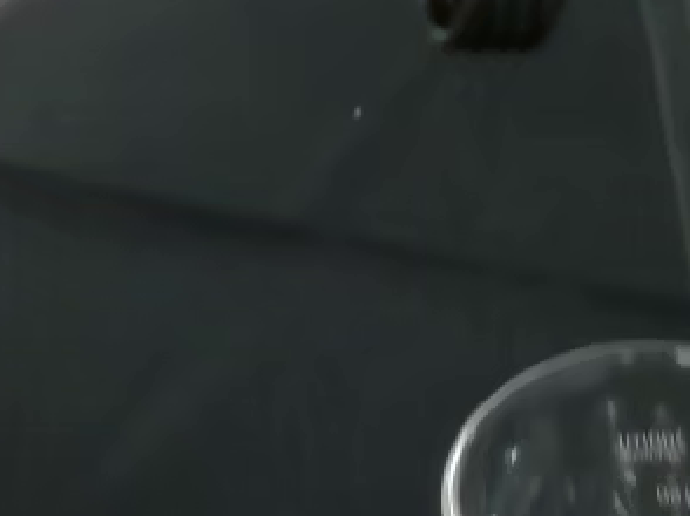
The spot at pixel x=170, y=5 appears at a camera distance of 0.64 m.
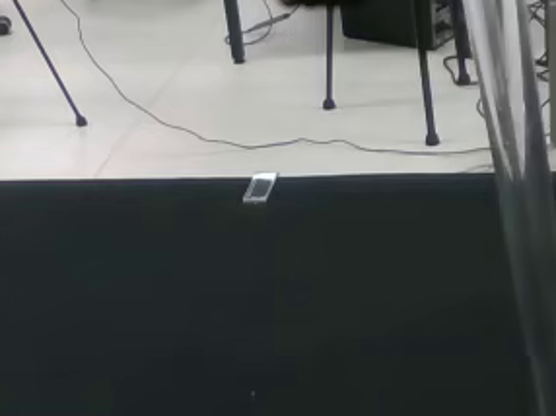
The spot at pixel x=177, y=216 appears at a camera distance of 0.86 m.
